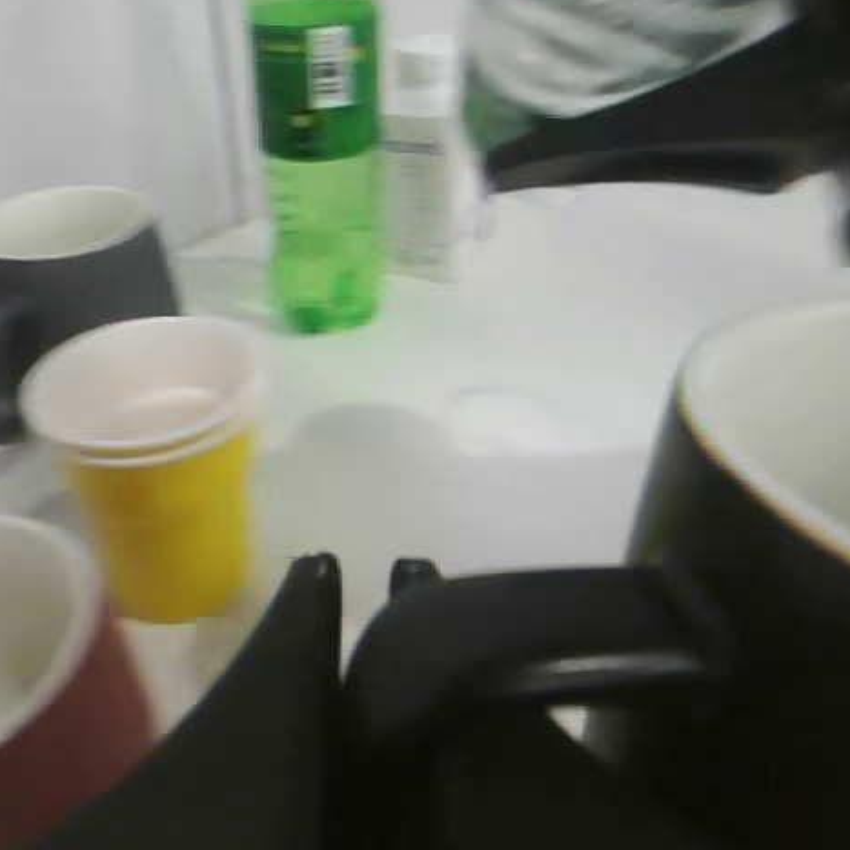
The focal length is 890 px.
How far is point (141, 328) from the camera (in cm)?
29.8
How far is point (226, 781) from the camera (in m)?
0.069
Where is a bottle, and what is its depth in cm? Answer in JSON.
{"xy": [315, 22], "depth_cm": 39.5}
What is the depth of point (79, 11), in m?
0.504
